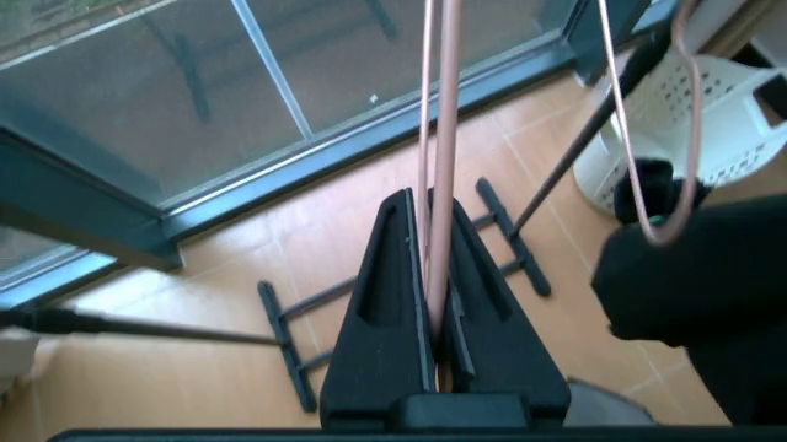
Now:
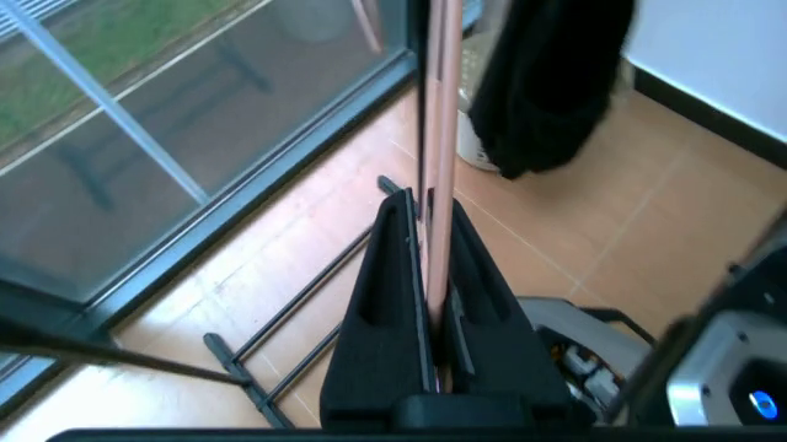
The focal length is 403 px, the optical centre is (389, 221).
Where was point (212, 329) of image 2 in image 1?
[267, 277]
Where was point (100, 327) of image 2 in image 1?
[170, 238]
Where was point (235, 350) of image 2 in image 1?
[283, 307]
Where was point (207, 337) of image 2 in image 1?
[261, 284]
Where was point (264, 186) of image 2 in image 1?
[359, 147]
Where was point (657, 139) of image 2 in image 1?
out of view
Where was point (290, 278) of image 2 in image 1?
[356, 253]
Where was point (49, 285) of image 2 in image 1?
[135, 189]
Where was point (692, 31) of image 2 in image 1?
out of view
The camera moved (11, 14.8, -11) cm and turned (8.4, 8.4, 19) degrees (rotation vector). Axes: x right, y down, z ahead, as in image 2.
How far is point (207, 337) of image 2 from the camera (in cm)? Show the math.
Match in image 1: (261, 284)
Lens distortion: small
Corrected for the turn = (261, 284) rotated by (-8.4, -8.4, -19) degrees = (227, 404)
Shift in y = 404 - 337 = 67 px
Pixels from centre = 404 - 221 = 183 px
Depth = (focal length * move down - pixels from centre * move ahead) / shift = (403 * 14.8 - 183 * (-11)) / 67 = (5964.4 - (-2013)) / 67 = 7977.4 / 67 = 119.1 cm
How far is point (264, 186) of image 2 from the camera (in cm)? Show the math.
Match in image 1: (359, 147)
Lens distortion: small
Corrected for the turn = (359, 147) rotated by (-8.4, -8.4, -19) degrees = (287, 229)
Shift in y = 229 - 186 = 43 px
Pixels from centre = 229 - 221 = 8 px
Depth = (focal length * move down - pixels from centre * move ahead) / shift = (403 * 14.8 - 8 * (-11)) / 43 = (5964.4 - (-88)) / 43 = 6052.4 / 43 = 140.8 cm
